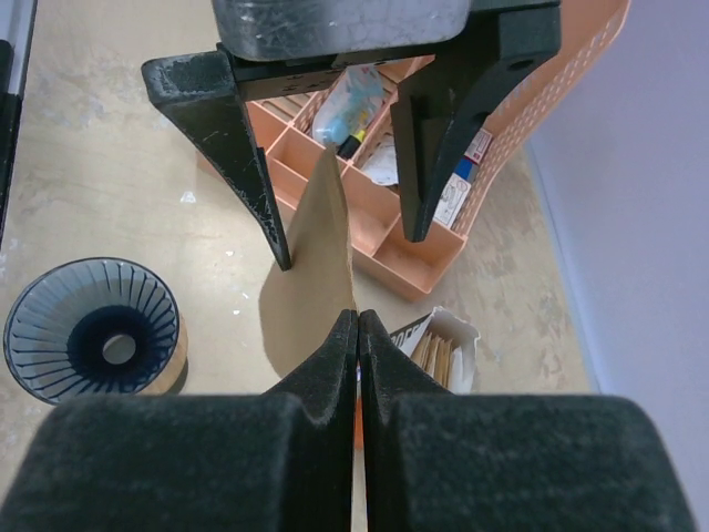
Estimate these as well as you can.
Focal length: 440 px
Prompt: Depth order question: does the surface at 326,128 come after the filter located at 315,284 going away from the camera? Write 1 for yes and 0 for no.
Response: 1

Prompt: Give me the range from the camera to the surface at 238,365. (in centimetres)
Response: 47.3

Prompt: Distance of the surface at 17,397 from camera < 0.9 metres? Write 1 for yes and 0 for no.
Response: 1

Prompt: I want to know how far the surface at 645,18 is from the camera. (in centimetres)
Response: 56.3

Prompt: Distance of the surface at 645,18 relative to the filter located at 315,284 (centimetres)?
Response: 64.1

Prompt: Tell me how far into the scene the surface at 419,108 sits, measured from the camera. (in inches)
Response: 7.1

